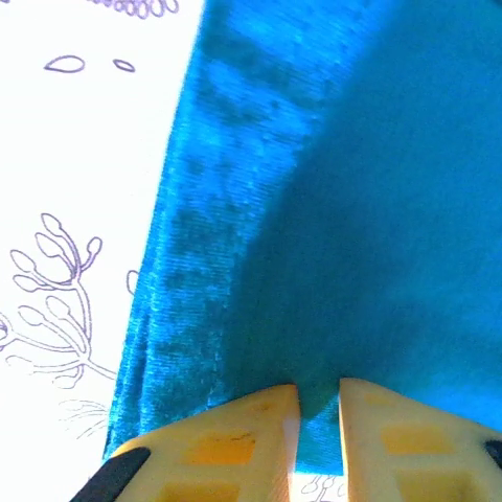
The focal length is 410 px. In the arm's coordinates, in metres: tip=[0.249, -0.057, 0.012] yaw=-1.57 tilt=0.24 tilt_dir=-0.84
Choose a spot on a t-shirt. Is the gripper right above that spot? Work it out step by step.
T-shirt: pixel (441, 209)
Going straight down, the gripper lands at: (316, 400)
Gap right in the image ≈ 0.027 m
Gap up in the image ≈ 0.043 m
Image right, in the arm's axes = (cos(yaw), sin(yaw)) = (cos(-1.57), sin(-1.57)) = (0.001, -1.000)
Image up, in the arm's axes = (-sin(yaw), cos(yaw)) = (1.000, 0.001)
Move = gap right · image right + gap up · image up = 0.027 · (0.001, -1.000) + 0.043 · (1.000, 0.001) = (0.043, -0.027) m
Target = tip + move = (0.249, -0.057) + (0.043, -0.027) = (0.292, -0.084) m
Distance to move = √(0.043² + (-0.027)²) = 0.051 m
Lined up (within 0.02 m)? 0.051 ≥ 0.02, so no
